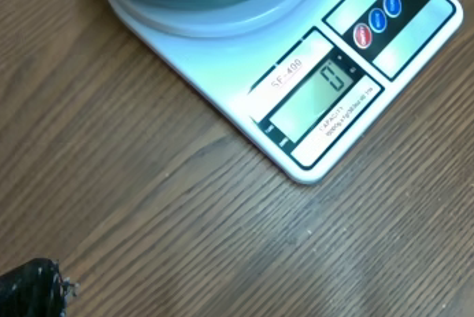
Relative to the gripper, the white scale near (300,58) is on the right.
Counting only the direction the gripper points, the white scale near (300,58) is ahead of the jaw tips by 178 millimetres.
